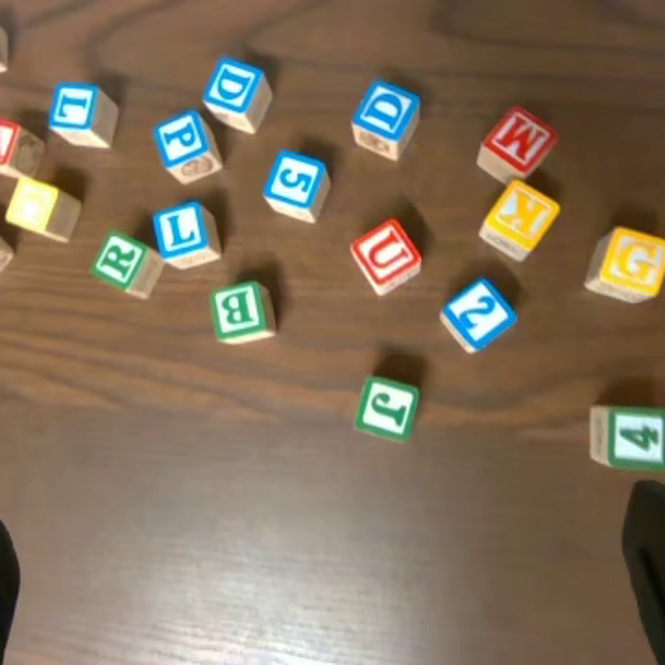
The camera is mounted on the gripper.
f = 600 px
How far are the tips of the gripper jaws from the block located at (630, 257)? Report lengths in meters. roughly 0.292 m
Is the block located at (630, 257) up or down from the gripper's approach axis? down
